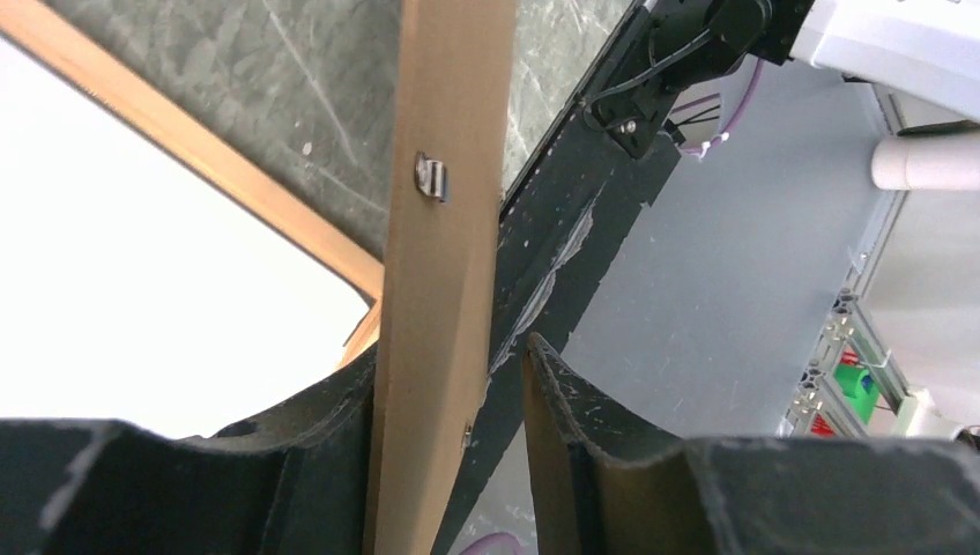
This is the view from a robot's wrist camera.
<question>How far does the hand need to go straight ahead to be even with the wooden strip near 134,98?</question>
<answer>152 millimeters.</answer>
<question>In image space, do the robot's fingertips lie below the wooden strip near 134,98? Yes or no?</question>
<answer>Yes.</answer>
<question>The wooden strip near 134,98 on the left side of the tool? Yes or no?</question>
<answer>Yes.</answer>
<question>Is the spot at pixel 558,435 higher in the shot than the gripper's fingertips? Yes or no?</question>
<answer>No.</answer>
